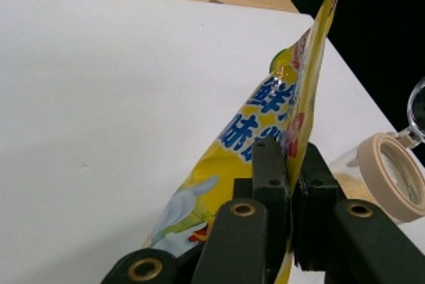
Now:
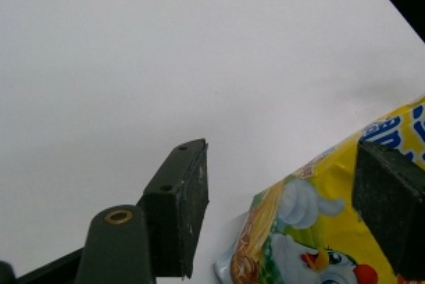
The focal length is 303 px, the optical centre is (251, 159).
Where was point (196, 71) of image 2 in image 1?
[55, 134]
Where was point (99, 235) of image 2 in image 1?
on the gripper
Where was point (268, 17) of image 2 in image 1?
[175, 49]
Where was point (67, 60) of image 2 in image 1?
out of view
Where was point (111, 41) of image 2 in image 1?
out of view
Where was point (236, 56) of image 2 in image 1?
[123, 105]
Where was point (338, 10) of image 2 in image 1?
[262, 38]
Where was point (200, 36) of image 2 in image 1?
[69, 80]
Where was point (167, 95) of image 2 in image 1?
out of view
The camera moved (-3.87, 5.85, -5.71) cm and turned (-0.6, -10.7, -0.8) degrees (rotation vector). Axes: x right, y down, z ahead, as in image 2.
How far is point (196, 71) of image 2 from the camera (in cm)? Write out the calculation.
In image 1: (55, 134)
Lens distortion: small
Without the rotation = (55, 134) rotated by (0.6, 10.7, 0.8) degrees = (128, 131)
Disparity in x = 128 - 196 = -68 px
Pixels from centre = 128 - 251 = -123 px
Depth = (focal length * move right - pixels from centre * move ahead) / disparity = (303 * (-3.87) - (-123) * (-5.71)) / (-68) = (-1172.61 - 702.33) / (-68) = -1874.94 / (-68) = 27.6 cm
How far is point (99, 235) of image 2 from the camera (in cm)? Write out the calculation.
In image 1: it moves with the camera, so can't triangulate
Depth ≈ 6.3 cm
